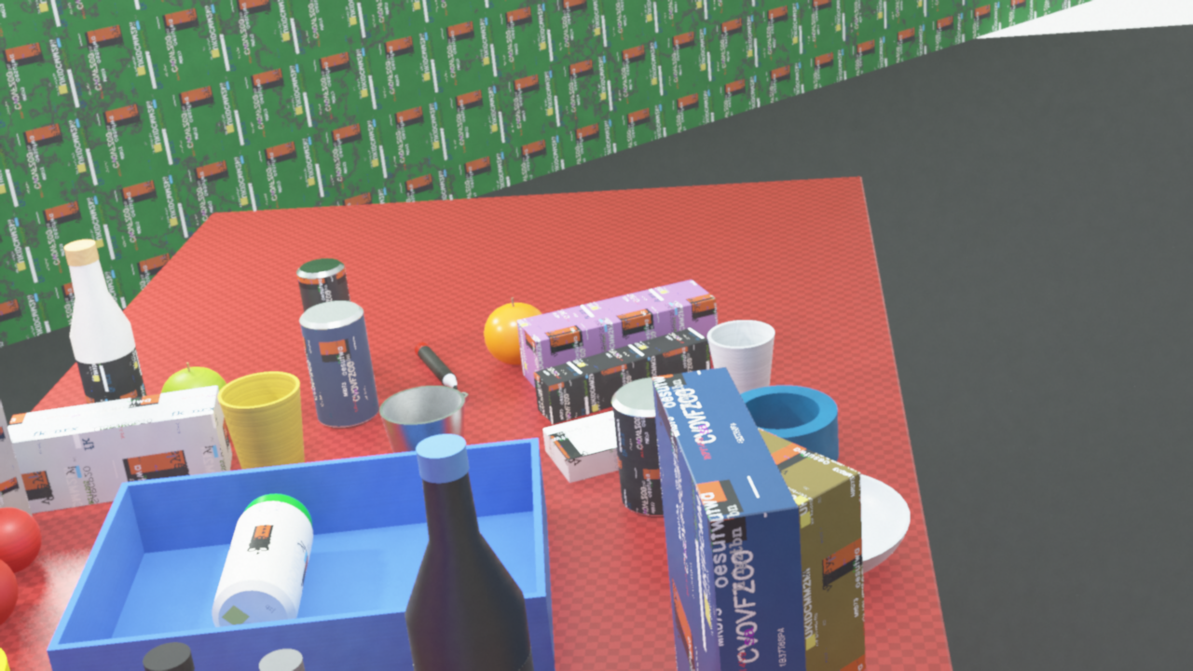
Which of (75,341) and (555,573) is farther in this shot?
(75,341)

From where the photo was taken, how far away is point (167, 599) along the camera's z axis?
1.370 metres

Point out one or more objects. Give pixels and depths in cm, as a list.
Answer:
- bottle (461, 578): 95.4 cm
- marker (436, 365): 173.6 cm

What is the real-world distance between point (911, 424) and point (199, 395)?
177.9 centimetres

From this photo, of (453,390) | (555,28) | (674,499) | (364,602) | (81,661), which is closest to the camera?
(674,499)

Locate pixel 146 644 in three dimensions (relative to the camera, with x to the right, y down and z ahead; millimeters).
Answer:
(-341, 235, 1189)

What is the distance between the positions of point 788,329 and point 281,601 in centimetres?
73.1

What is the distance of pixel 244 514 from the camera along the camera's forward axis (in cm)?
137.2

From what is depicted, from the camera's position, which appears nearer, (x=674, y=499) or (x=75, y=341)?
(x=674, y=499)

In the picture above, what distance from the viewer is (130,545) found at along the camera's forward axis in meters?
1.407

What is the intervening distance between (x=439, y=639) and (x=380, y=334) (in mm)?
948

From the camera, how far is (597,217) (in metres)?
2.176

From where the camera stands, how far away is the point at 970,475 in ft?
9.292

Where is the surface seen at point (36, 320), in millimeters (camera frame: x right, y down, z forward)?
(-1376, -38, 3849)

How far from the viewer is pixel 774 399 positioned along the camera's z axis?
153.0 centimetres

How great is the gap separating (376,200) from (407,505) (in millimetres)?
2970

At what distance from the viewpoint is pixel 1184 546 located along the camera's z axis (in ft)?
8.409

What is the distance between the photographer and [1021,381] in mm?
3152
